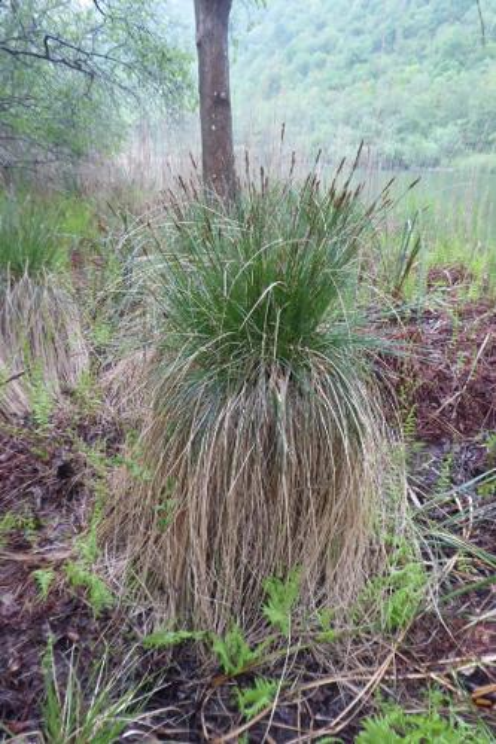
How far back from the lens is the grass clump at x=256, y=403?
74.5in
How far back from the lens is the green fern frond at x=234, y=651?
69.7in
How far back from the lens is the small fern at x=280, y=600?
71.9in
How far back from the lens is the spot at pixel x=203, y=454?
74.5in
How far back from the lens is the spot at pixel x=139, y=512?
80.7in
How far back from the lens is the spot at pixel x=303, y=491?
77.2in
